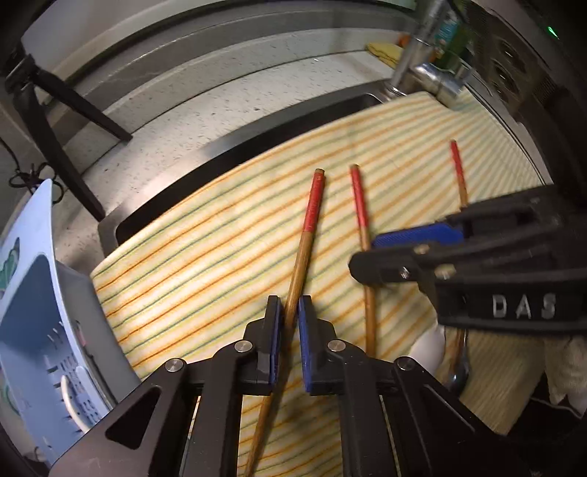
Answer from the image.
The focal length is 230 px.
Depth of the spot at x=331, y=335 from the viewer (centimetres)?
about 8.8 centimetres
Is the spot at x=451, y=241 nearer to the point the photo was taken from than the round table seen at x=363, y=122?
not in view
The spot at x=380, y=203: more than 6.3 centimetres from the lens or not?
yes
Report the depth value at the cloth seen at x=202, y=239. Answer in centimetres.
about 13.1 centimetres
